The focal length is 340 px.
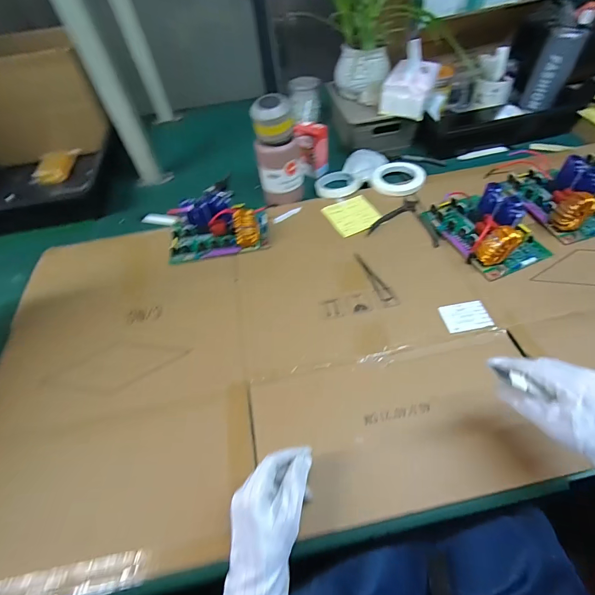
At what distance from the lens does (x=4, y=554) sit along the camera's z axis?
0.406m

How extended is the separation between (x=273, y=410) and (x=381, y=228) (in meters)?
0.405

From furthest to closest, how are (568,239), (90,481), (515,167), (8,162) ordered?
(8,162), (515,167), (568,239), (90,481)

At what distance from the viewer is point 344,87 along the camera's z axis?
864 mm

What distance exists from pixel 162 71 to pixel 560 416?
1180mm

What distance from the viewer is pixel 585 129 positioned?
2.620ft

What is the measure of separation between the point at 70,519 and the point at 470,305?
63.9 centimetres

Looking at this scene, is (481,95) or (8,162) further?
(8,162)

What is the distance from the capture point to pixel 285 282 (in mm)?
610

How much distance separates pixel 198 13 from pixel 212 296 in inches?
34.84

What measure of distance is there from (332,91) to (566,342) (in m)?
0.766

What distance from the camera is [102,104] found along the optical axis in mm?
739

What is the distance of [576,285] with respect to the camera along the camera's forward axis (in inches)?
21.65

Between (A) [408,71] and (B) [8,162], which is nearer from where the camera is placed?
(A) [408,71]

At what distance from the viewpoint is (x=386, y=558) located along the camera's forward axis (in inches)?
16.02

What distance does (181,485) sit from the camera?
0.423 meters

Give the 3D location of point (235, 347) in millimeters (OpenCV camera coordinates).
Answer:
(-97, 79, 537)

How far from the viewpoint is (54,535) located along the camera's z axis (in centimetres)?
42.6

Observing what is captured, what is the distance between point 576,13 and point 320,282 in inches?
29.13

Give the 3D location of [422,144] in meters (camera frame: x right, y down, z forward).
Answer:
(0.297, -0.360, 0.822)

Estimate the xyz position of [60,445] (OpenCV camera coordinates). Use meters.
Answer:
(-0.323, 0.204, 0.469)

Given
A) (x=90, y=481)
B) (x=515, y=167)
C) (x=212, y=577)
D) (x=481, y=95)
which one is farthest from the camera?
(x=481, y=95)

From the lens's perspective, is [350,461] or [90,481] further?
[90,481]
